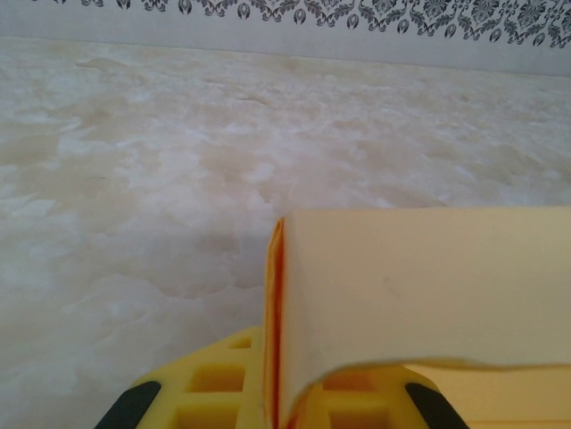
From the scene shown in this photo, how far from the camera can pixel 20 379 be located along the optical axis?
132 millimetres

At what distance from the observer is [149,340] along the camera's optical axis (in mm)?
149

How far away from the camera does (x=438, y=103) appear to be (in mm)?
354

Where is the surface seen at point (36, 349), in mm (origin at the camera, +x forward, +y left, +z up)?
(141, 99, -53)

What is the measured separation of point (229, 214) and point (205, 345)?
0.08 m

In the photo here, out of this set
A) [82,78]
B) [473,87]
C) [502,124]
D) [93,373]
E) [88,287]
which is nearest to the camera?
[93,373]

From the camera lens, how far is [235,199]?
0.712ft

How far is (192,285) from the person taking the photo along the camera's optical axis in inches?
6.71

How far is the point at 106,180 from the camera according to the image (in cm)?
21.6

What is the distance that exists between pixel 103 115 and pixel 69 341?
0.19 metres

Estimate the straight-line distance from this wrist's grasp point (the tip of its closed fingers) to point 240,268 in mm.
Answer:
90

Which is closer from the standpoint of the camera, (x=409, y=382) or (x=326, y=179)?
(x=409, y=382)

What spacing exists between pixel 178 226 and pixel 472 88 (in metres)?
0.37

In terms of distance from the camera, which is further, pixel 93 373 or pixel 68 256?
pixel 68 256

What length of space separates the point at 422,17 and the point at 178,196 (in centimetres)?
35.1

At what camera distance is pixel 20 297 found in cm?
15.6

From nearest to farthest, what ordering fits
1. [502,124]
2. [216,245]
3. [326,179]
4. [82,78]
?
[216,245] → [326,179] → [82,78] → [502,124]

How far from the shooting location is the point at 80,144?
0.24 meters

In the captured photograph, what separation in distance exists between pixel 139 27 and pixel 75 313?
322 millimetres

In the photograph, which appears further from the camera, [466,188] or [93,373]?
[466,188]

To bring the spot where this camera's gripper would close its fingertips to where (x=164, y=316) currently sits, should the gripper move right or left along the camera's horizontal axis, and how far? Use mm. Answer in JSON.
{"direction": "left", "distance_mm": 52}

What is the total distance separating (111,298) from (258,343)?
0.11 meters

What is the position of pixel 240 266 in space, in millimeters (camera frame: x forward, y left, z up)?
(182, 20, -25)

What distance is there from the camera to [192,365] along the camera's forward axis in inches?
2.72

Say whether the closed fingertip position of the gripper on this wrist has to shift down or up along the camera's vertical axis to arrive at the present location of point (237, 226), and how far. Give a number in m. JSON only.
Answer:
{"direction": "up", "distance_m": 0.029}

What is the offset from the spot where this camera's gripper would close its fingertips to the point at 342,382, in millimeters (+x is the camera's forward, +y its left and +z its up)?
(-27, -11, 3)

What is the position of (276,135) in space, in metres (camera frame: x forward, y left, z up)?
(0.275, 0.003, 0.064)
